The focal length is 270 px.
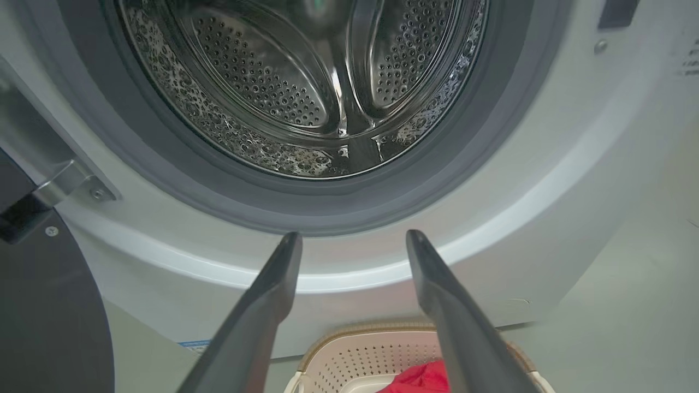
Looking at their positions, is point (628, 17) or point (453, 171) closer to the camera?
point (628, 17)

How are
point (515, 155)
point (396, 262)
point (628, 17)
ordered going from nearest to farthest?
point (628, 17) → point (515, 155) → point (396, 262)

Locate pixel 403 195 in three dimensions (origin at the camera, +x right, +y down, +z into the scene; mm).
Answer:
(46, -12, 233)

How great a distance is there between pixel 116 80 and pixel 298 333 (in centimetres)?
31.5

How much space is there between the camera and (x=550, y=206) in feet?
0.77

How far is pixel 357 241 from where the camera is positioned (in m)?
0.26

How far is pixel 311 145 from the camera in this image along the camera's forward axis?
52.0 cm

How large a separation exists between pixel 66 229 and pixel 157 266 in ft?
0.26

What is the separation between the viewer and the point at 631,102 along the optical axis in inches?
6.42

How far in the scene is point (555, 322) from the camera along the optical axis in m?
0.48

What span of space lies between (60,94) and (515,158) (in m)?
0.30

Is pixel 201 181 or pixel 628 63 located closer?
pixel 628 63

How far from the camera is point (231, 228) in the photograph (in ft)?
0.78

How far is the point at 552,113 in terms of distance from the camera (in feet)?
0.58

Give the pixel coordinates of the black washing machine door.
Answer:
[49,316]

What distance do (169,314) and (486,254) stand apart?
374 millimetres

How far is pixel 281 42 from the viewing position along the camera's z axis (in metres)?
0.43

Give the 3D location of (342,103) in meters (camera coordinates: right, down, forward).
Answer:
(-0.014, -0.198, 0.497)
